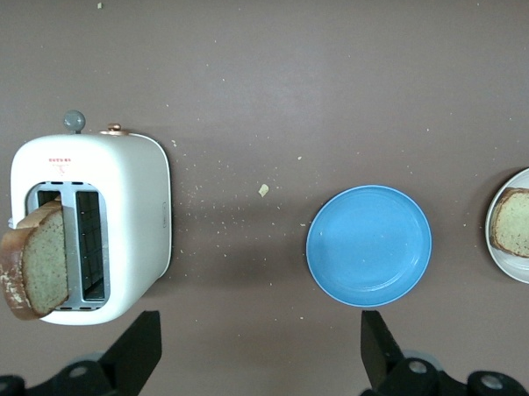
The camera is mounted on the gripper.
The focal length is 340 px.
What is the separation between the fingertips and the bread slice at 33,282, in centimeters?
28.4 cm
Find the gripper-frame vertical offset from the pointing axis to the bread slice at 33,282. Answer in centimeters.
4.2 cm down
